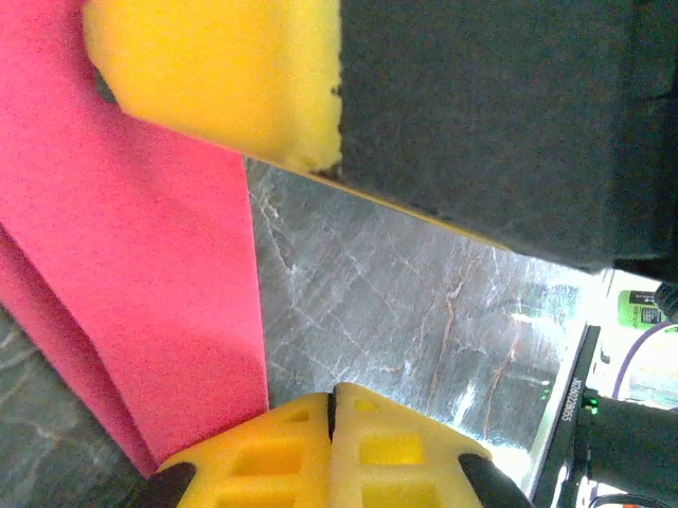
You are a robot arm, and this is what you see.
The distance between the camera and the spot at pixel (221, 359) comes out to 8 cm.
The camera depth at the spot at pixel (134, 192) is 6 cm.
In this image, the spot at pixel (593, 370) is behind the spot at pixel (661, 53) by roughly 30 cm.
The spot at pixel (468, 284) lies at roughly 17 cm from the camera.
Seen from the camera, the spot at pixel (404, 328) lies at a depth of 13 cm.
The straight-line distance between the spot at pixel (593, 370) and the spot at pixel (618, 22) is 38 cm.
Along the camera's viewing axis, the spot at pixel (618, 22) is 4 cm out.
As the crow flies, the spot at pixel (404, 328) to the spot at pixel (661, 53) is 10 cm.
